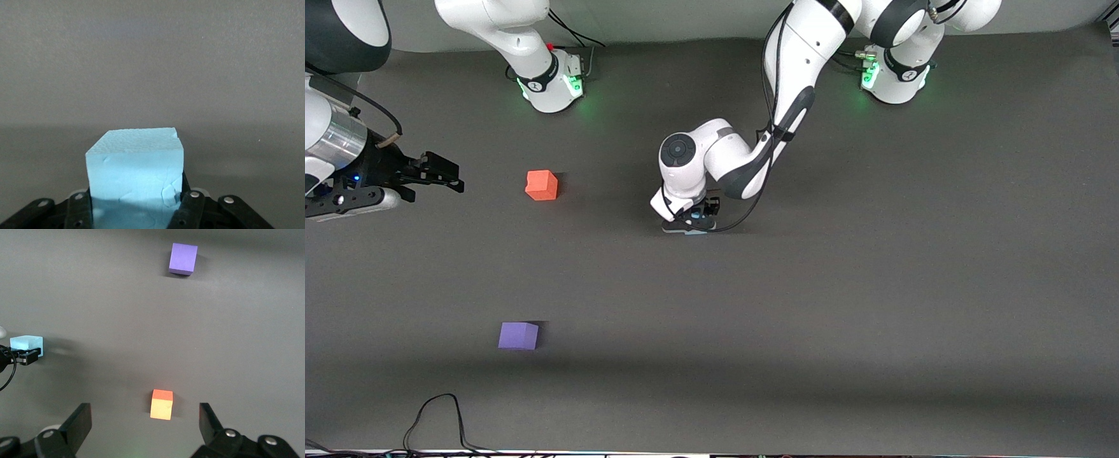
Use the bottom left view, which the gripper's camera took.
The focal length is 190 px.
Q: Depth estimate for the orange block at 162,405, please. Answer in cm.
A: Depth: 53.3 cm.
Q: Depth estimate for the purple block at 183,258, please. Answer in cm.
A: Depth: 45.6 cm.
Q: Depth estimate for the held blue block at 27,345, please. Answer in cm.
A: Depth: 52.6 cm.
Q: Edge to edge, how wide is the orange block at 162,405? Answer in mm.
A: It measures about 61 mm.
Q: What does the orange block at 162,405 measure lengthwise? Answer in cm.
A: I'd put the orange block at 162,405 at 8.5 cm.
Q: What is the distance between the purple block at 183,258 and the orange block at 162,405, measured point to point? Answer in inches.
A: Looks like 15.7 in.
